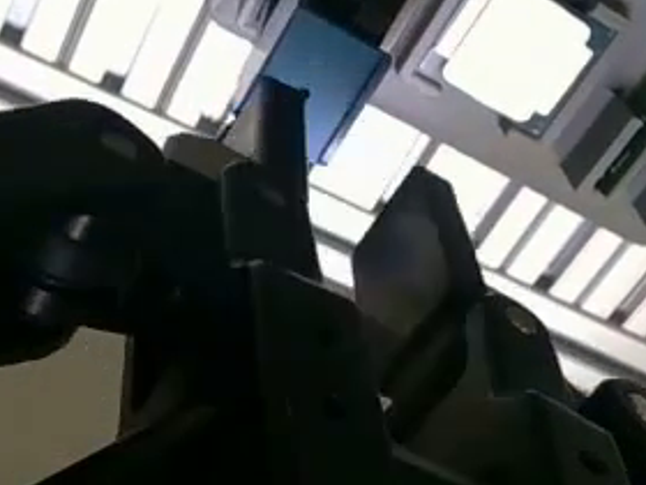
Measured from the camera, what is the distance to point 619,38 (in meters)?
0.32

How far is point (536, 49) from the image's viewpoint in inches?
12.52

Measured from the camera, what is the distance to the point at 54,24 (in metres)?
0.33

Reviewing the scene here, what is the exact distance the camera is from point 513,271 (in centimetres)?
38.9

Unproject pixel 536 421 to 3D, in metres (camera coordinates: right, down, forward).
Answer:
(0.022, 0.019, 0.097)

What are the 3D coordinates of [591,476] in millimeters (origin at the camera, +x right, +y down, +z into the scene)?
(27, 23, 91)

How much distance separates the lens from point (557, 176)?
0.35 meters

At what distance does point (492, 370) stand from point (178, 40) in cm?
25.0

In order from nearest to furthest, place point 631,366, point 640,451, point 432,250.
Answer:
point 640,451 < point 432,250 < point 631,366

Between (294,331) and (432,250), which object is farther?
(432,250)

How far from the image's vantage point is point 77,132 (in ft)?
0.35

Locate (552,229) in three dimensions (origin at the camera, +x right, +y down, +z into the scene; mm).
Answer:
(94, -5, 379)

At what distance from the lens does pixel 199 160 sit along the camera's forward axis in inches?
4.73

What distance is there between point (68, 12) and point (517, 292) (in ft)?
0.70

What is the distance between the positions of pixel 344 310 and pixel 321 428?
0.77 inches

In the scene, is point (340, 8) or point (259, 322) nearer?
point (259, 322)

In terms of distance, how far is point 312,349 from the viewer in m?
0.09

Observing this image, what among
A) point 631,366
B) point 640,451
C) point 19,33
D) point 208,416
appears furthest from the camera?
point 631,366

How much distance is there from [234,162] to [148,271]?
23 mm

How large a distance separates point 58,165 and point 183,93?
0.25 meters

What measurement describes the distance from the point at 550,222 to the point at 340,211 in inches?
3.40

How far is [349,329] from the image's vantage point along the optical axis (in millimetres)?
95

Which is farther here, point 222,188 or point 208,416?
point 222,188
